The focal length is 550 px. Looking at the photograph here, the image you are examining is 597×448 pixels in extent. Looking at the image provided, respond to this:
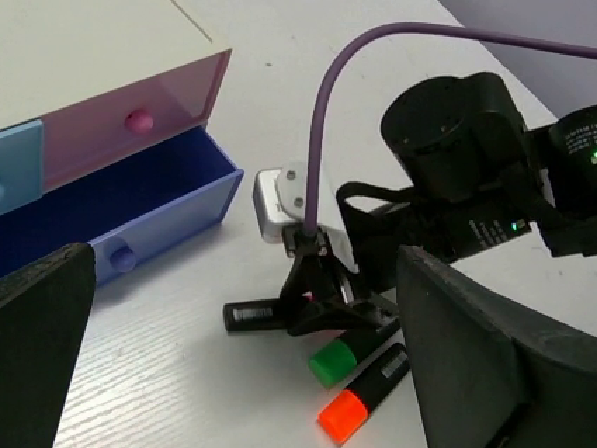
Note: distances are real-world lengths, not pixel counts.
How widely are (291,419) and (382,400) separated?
82mm

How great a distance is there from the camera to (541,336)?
87mm

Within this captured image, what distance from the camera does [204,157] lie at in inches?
18.63

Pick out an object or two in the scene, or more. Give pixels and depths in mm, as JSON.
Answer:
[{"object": "green marker", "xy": [340, 356], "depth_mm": 459}, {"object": "open drawer", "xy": [90, 205], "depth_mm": 468}]

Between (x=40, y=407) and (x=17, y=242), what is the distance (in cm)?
35.8

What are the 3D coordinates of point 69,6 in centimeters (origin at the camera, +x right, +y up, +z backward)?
(-16.0, 15.3, -36.8)

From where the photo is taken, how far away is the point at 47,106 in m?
0.316

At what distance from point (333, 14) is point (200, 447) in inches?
23.54

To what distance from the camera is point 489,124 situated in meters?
0.307

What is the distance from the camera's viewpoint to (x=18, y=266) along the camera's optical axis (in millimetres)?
419

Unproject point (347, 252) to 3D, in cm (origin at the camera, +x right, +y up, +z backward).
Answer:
(3.1, -1.7, -35.2)

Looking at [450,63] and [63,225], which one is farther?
[450,63]

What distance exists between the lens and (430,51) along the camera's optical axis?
79.5 centimetres

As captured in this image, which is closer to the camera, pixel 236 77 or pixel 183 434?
pixel 183 434

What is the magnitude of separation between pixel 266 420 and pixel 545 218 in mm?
246

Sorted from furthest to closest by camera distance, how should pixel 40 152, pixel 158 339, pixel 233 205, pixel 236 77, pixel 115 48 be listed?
pixel 236 77
pixel 233 205
pixel 158 339
pixel 115 48
pixel 40 152

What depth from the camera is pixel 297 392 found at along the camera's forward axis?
44.5 cm

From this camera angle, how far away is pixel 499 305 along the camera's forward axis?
101 millimetres
